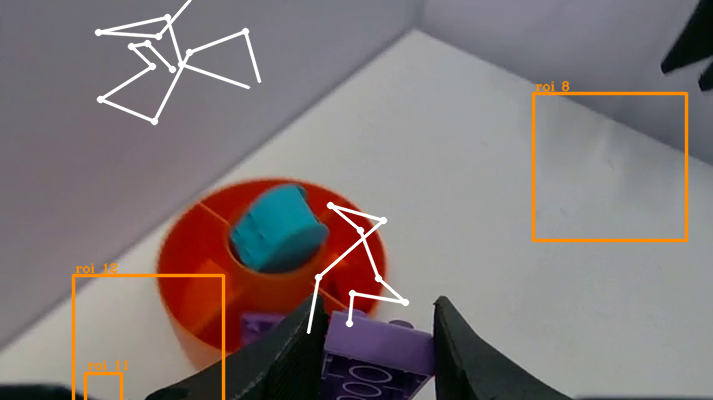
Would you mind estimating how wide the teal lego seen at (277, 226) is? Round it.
Best guess: 6 cm.

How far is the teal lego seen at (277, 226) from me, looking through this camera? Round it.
I'd say 28 cm.

